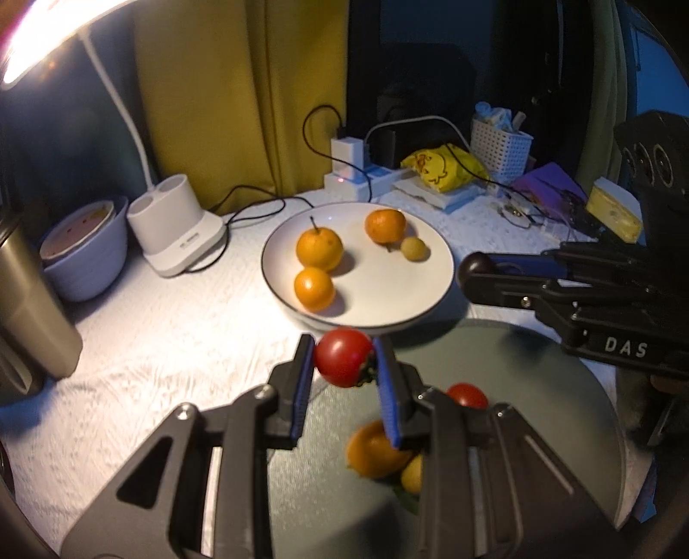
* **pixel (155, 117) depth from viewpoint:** 8.0 inches
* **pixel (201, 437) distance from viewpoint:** 2.4 inches
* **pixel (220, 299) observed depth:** 8.9 inches
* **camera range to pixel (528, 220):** 13.1 inches
